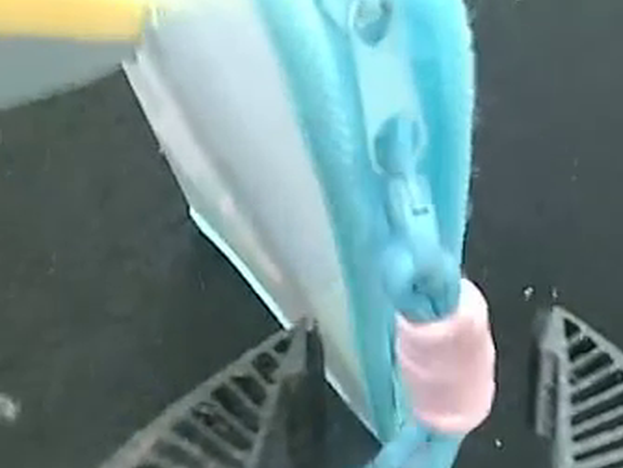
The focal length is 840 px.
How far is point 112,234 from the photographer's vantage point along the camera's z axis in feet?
1.048

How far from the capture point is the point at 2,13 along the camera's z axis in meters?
0.120

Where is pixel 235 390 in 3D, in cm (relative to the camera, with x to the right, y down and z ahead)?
(-1.1, 2.2, 12.1)

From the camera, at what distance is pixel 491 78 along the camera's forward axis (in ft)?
1.230

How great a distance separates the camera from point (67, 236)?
0.319 metres

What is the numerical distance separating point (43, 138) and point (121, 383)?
0.116 m

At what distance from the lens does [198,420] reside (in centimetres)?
11.4

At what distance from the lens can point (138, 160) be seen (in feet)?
1.120

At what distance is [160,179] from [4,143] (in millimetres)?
63

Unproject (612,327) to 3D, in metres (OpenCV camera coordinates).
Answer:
(0.109, 0.034, 0.294)

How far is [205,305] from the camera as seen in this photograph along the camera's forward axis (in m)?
0.301

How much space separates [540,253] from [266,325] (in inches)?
4.25

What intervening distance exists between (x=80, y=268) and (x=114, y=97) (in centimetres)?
8.7

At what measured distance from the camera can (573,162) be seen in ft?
1.127

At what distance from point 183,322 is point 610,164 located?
0.613 ft

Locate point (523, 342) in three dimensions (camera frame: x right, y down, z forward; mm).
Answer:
(75, 39, 290)

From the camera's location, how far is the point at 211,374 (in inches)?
11.20
